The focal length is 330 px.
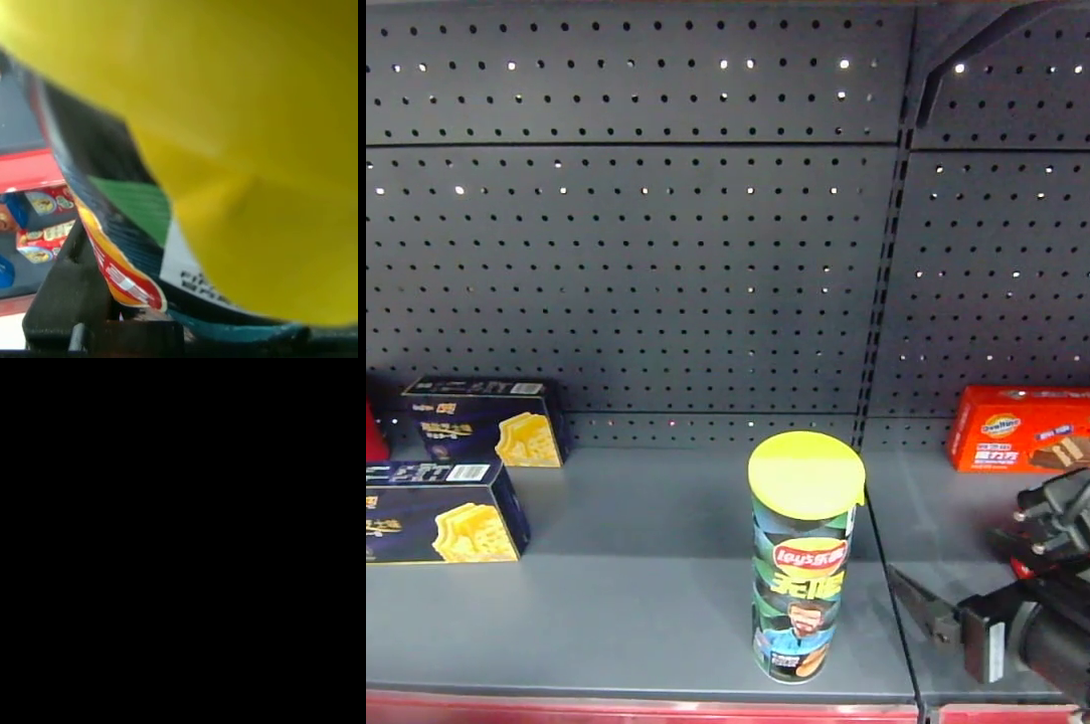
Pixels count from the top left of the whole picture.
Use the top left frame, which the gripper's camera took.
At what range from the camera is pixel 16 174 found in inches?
11.82

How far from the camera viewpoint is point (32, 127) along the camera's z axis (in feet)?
1.03

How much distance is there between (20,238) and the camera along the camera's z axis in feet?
1.74

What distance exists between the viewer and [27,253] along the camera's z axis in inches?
21.24

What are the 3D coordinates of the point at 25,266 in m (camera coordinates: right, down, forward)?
(-0.277, 0.158, 0.562)

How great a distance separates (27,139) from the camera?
0.30 metres

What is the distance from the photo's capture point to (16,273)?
55.5 cm

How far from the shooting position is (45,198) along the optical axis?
1.907 feet

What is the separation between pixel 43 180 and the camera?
0.31m

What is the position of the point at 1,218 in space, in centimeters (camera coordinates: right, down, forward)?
(-31.8, 7.0, 55.8)

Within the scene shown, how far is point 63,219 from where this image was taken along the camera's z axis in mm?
603
